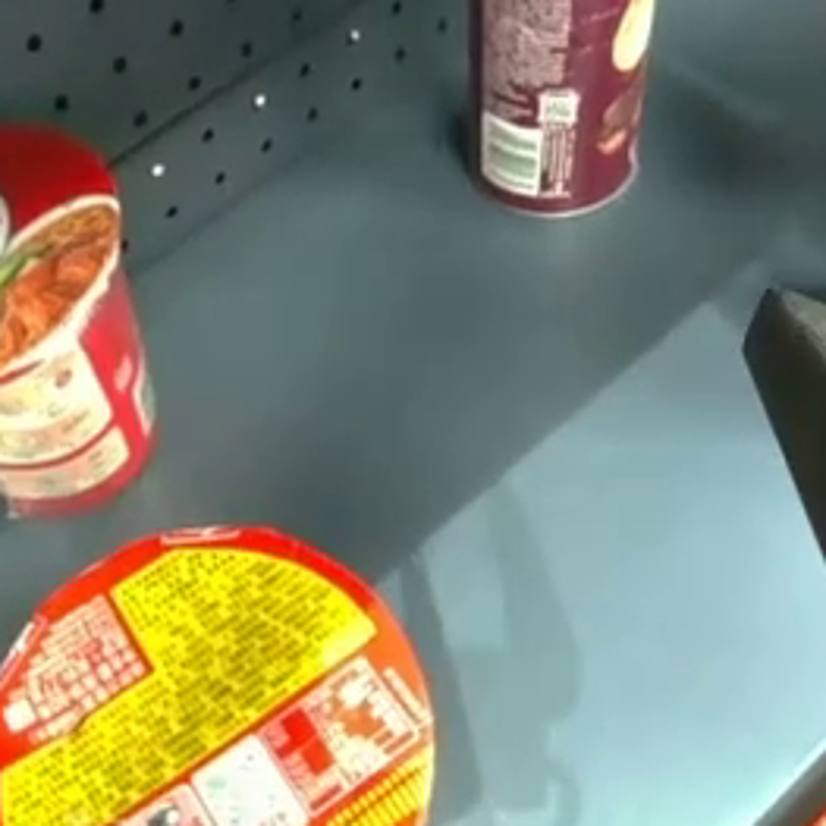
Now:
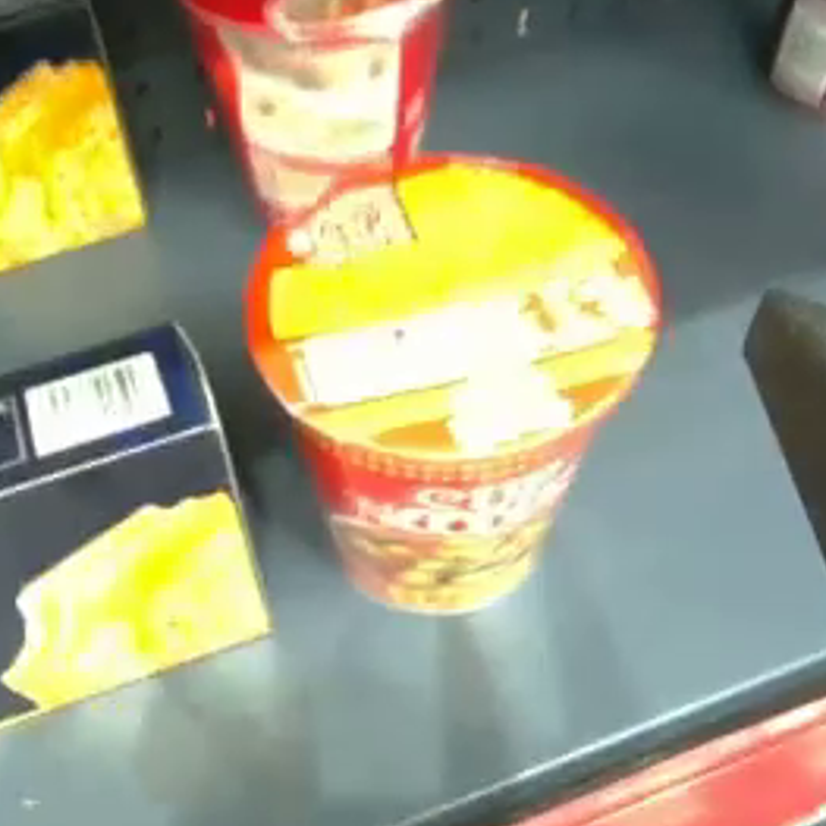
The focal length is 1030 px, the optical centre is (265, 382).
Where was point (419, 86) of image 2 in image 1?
[121, 356]
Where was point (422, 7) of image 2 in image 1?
[90, 304]
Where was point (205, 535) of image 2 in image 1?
out of view
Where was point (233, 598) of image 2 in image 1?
out of view
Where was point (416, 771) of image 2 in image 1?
out of view
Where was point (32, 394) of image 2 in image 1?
out of view
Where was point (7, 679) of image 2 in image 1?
out of view
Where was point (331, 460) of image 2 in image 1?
out of view
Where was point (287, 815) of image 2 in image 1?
out of view
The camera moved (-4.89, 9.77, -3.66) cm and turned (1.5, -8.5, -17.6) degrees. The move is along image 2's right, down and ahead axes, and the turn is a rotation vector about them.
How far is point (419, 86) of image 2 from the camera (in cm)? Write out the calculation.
Match in image 1: (121, 356)
Lens distortion: small
Without the rotation = (121, 356) rotated by (-1.5, 8.5, 17.6) degrees = (283, 364)
Disparity in y = 364 - 86 = 278 px
Pixels from centre = 364 - 382 = -18 px
Depth = (focal length * move down - pixels from centre * move ahead) / disparity = (1030 * 9.77 - (-18) * (-3.66)) / 278 = (10063.1 - 65.88) / 278 = 9997.22 / 278 = 36.0 cm
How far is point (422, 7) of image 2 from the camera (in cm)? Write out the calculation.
Match in image 1: (90, 304)
Lens distortion: small
Without the rotation = (90, 304) rotated by (-1.5, 8.5, 17.6) degrees = (269, 306)
Disparity in y = 306 - 7 = 299 px
Pixels from centre = 306 - 382 = -76 px
Depth = (focal length * move down - pixels from centre * move ahead) / disparity = (1030 * 9.77 - (-76) * (-3.66)) / 299 = (10063.1 - 278.16) / 299 = 9784.94 / 299 = 32.7 cm
